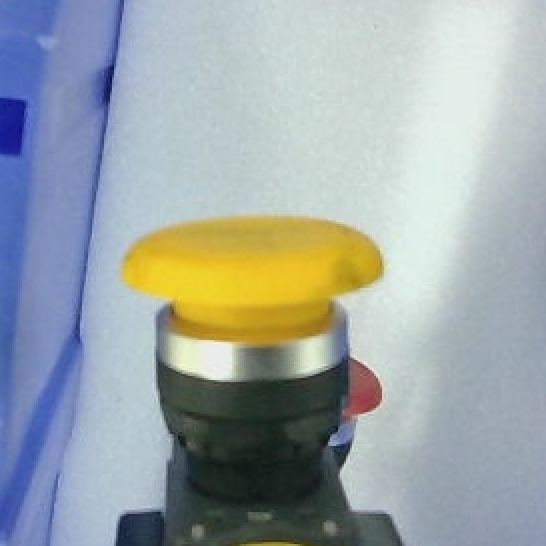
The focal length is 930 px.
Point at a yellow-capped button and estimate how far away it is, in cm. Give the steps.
Position in the image: (243, 279)
Edges: (125, 278), (377, 278)
Apparent span = 377 - 125 = 252 px
Physical span ≈ 3.9 cm
Distance = focal length * physical span / apparent span = 930 * 3.9 / 252 = 14.4 cm
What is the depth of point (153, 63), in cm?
26.7
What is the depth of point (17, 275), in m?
0.168
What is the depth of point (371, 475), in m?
0.297
